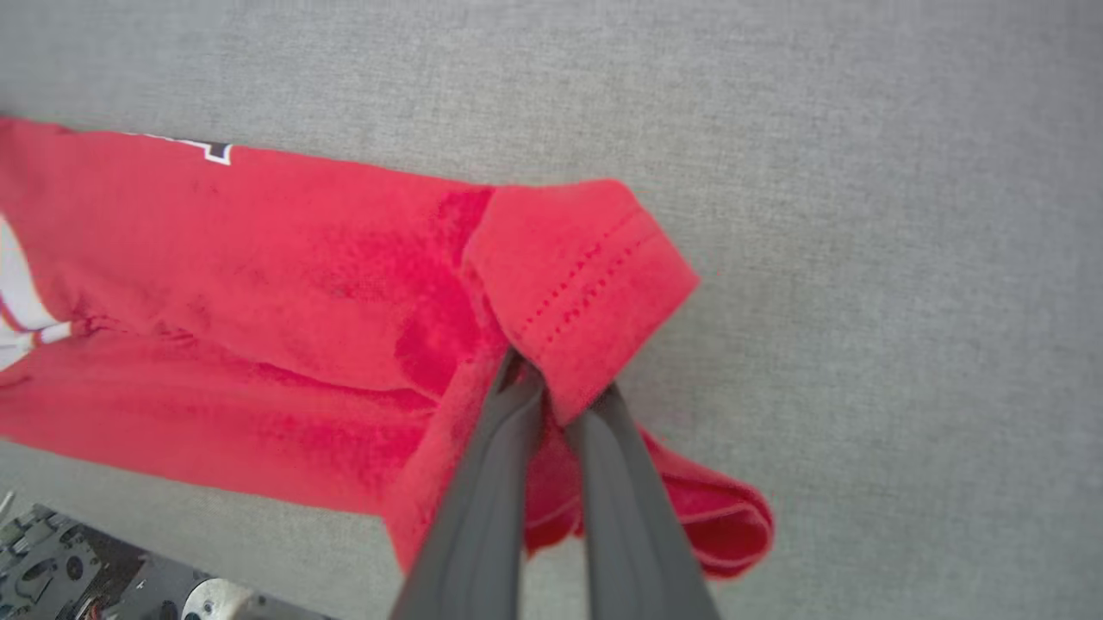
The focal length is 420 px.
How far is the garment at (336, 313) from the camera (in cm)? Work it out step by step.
Real size ≈ 13.9 cm
Edges: (316, 505), (352, 163)
Size in pixels = √((352 - 316)² + (505 - 163)²) = 344 px
Distance from the camera = focal length · real size / size in pixels = 420 · 13.9 / 344 = 17.0 cm
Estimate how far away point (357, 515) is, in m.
0.168
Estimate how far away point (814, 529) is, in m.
0.141
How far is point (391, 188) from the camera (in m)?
0.163
